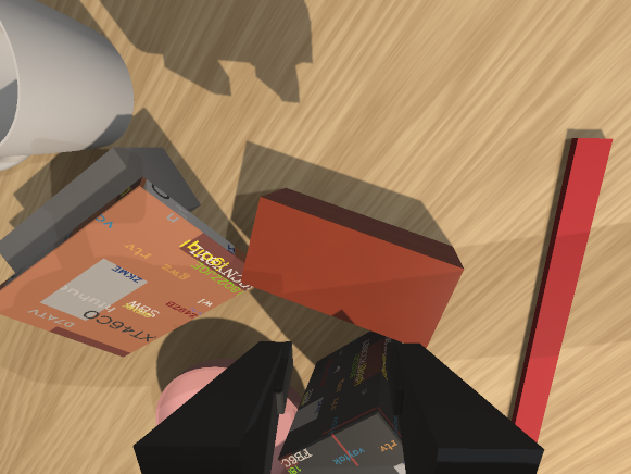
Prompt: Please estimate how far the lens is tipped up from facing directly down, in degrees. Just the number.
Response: 20

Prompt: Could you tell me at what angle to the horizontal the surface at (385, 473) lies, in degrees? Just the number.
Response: 0

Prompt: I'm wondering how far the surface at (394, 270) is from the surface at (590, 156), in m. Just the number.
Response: 0.118

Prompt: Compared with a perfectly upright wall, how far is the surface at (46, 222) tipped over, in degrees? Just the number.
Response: 90

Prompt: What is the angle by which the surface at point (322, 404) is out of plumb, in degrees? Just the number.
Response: 0

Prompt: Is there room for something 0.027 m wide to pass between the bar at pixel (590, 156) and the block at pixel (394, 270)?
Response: Yes

